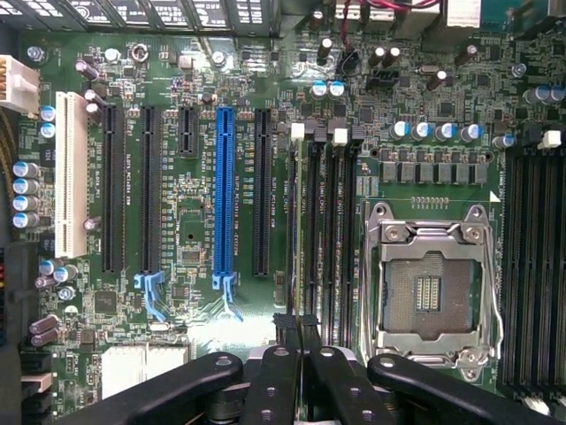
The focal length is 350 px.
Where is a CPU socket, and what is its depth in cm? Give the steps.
Position in the image: (429, 310)
Edges: (360, 289), (495, 293)
Size in pixels = √((495 − 360)² + (293 − 289)²) = 135 px
True size ≈ 7.8 cm
Depth = focal length × true size / size in pixels = 350 × 7.8 / 135 = 20.2 cm
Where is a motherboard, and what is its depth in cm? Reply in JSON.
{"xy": [213, 185], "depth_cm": 19.6}
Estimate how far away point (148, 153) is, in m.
0.19
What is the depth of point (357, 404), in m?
0.08
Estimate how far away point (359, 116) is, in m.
0.20
